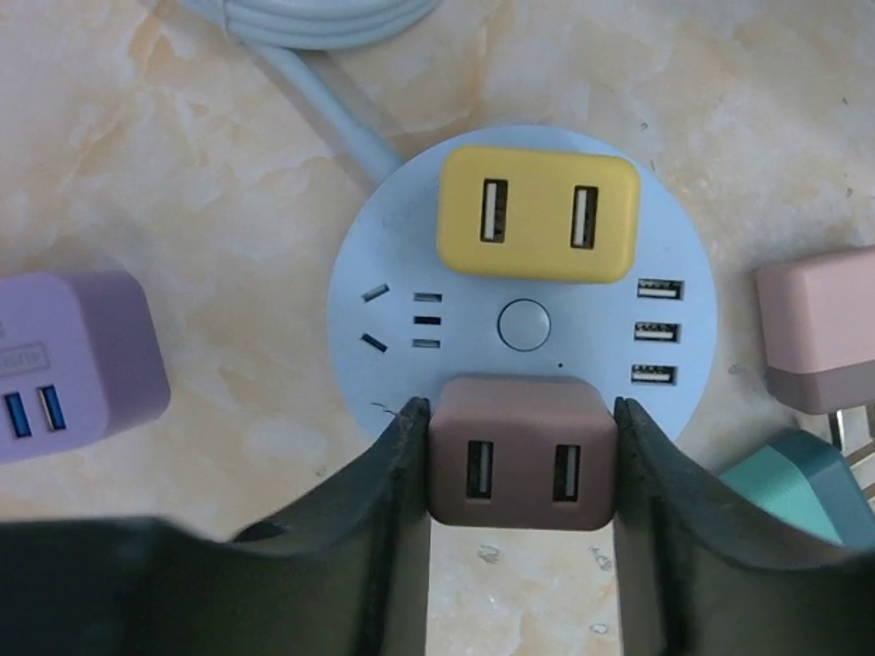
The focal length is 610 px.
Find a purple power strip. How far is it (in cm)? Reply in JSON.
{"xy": [44, 372], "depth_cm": 16.2}
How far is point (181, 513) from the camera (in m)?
0.198
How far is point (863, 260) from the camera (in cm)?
17.2
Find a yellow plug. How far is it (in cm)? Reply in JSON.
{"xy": [536, 206], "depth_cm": 11.9}
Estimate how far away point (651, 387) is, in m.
0.171
